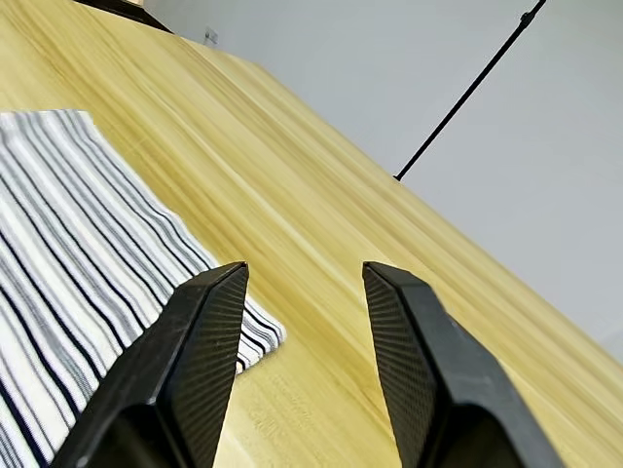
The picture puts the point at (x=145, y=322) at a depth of 199 mm.
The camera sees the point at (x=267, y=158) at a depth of 481 mm.
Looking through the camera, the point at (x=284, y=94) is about 833 mm away.
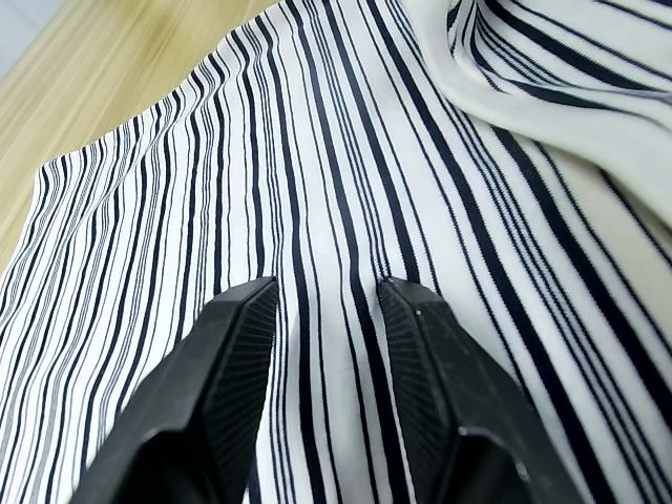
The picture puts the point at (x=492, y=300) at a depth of 88 mm.
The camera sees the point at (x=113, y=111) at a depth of 249 mm.
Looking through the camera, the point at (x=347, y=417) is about 96 mm away.
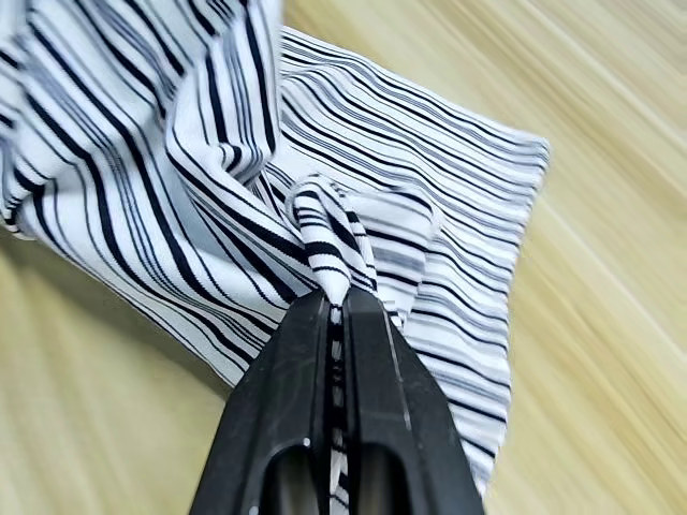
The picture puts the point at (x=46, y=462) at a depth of 112 mm.
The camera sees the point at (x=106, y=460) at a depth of 117 mm.
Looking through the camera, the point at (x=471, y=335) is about 158 mm away.
